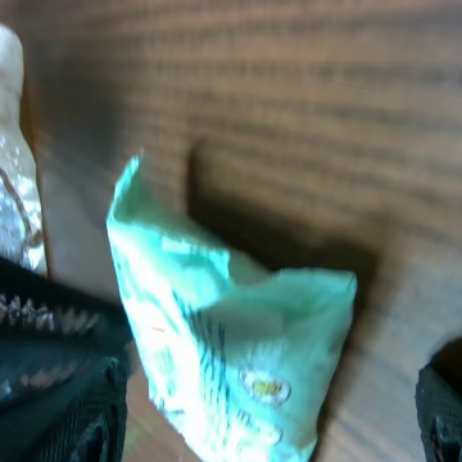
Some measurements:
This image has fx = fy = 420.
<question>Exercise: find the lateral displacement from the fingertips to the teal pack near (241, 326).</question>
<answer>1.1 centimetres to the left</answer>
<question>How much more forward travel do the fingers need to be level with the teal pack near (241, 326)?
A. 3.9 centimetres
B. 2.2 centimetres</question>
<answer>B. 2.2 centimetres</answer>
